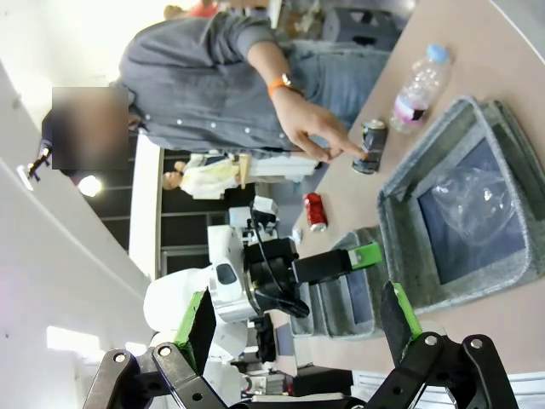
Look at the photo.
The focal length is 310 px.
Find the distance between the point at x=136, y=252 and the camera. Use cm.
About 604.2 cm.
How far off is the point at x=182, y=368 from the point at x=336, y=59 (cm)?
It comes to 81.0 cm.
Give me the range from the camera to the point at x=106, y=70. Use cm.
333.5 cm.
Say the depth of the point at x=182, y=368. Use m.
0.088 m from the camera.
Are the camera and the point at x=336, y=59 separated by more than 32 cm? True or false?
True.
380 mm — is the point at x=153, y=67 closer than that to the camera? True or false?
False.
